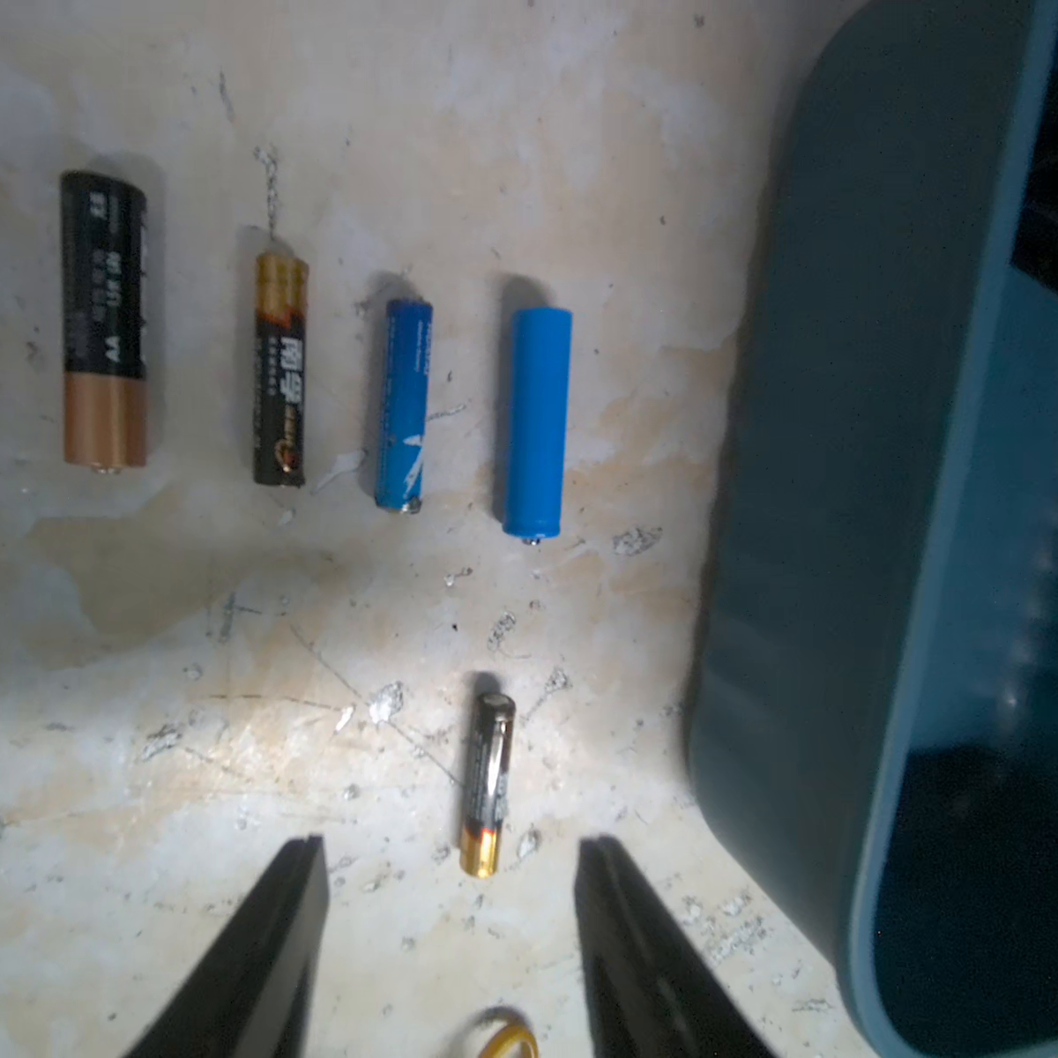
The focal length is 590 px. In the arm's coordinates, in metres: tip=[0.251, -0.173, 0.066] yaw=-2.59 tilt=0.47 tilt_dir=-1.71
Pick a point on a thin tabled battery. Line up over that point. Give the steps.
Thin tabled battery: at (489, 780)
Going straight down, the gripper lands at: (400, 722)
Gap right in the image: about 0.021 m
Gap up in the image: about -0.014 m
Image right, in the arm's axes = (cos(yaw), sin(yaw)) = (cos(-2.59), sin(-2.59)) = (-0.852, -0.524)
Image up, in the arm's axes = (-sin(yaw), cos(yaw)) = (0.524, -0.852)
Move = gap right * image right + gap up * image up = 0.021 * (-0.852, -0.524) + (-0.014) * (0.524, -0.852) = (-0.025, 0.001) m
New position = tip + move = (0.251, -0.173) + (-0.025, 0.001) = (0.226, -0.172) m
Distance to move = sqrt((-0.025)^2 + 0.001^2) = 0.025 m
Already lined up (within 0.02 m)? 0.025 >= 0.02, so no
